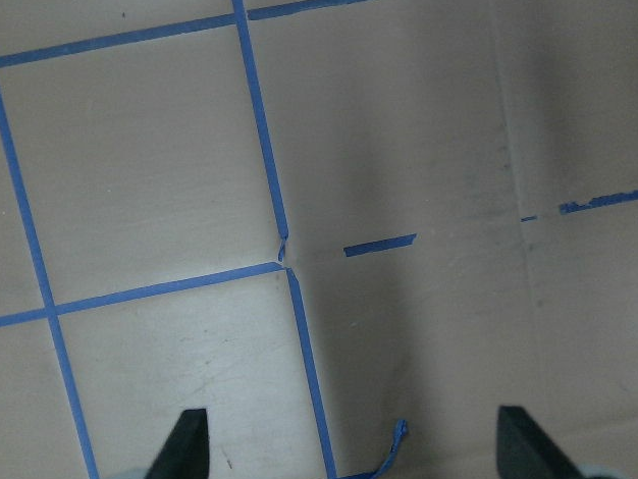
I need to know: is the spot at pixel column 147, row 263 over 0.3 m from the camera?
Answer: yes
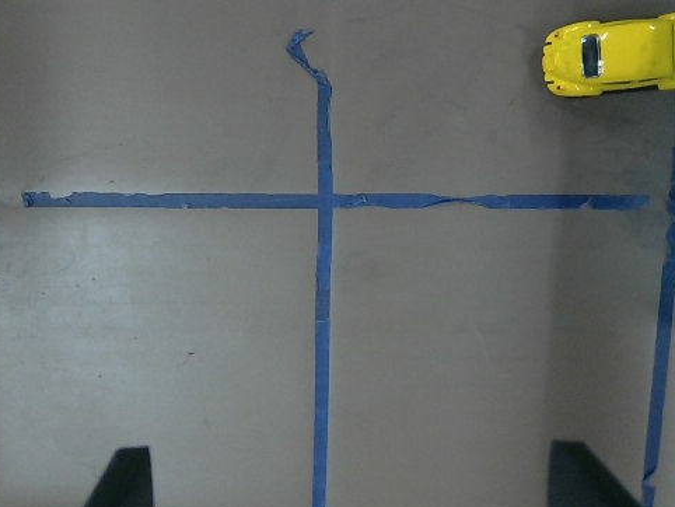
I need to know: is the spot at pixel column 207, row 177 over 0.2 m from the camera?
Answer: yes
